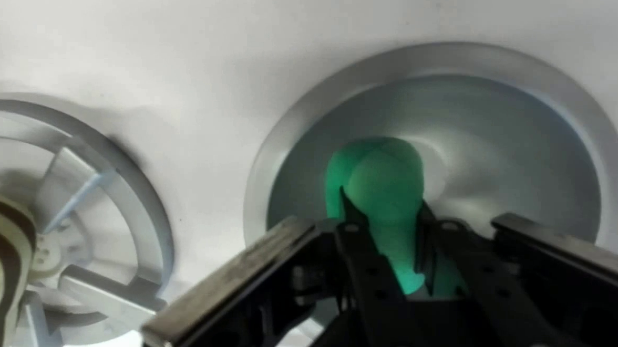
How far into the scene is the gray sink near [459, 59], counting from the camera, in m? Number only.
0.145

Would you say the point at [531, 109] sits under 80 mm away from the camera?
No.

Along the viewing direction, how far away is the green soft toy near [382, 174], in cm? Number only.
14.5

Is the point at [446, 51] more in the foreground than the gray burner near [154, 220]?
Yes.

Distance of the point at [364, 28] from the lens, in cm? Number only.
14.5

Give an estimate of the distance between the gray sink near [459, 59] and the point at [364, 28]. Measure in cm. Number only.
3.8

